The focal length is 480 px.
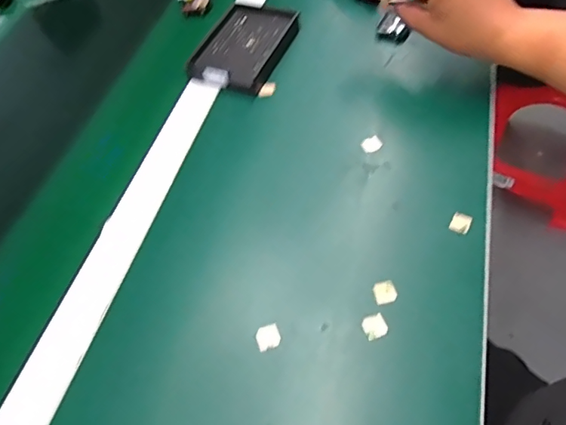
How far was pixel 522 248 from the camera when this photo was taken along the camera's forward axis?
1293mm

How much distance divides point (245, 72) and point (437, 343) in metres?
0.363

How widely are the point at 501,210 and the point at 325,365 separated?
3.111 feet

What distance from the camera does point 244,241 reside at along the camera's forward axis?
1.754 ft

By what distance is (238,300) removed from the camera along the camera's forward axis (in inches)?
19.98

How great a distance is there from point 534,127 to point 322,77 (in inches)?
41.43

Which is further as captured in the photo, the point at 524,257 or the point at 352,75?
the point at 524,257

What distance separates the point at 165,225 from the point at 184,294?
7.3cm

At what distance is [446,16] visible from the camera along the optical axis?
0.479 m

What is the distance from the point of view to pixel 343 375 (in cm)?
49.0

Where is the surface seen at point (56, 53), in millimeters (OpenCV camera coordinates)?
(-701, -491, 1510)

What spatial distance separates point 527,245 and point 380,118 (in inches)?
36.29

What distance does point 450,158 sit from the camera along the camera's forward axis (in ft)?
1.793

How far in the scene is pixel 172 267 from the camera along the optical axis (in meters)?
0.484

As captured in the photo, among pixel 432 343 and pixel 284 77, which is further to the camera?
pixel 284 77

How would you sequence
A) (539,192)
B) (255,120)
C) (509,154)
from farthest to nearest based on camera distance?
(509,154) > (539,192) > (255,120)

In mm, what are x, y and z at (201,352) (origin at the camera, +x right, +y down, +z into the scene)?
(-77, 133, 457)

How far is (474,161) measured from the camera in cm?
53.6

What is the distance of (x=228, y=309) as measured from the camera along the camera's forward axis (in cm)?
49.7

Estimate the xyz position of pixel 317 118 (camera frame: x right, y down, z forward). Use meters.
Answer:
(0.040, -0.110, 0.568)

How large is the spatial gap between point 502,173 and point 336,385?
930mm

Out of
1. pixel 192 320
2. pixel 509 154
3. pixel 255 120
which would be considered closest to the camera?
pixel 192 320

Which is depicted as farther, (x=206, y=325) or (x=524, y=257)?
(x=524, y=257)
